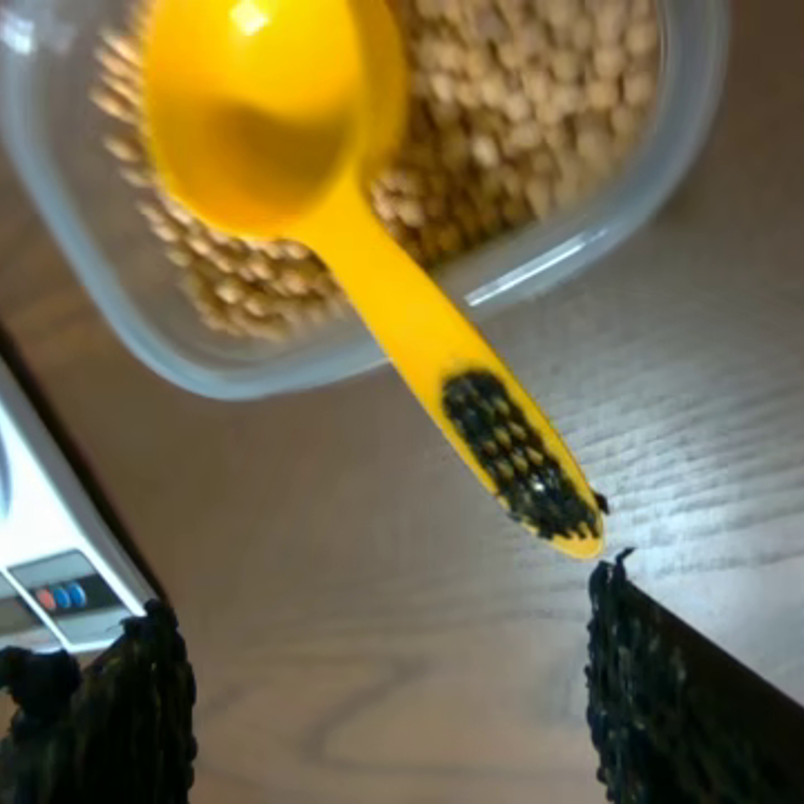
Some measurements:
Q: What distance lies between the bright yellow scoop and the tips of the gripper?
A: It's 14.1 centimetres.
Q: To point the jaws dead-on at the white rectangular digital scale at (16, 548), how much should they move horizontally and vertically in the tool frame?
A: Move the gripper 17.6 centimetres left and 14.8 centimetres down.
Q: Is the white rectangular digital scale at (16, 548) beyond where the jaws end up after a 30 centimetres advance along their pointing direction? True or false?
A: false
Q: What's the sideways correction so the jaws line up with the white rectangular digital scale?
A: Estimate: 17.6 centimetres left.
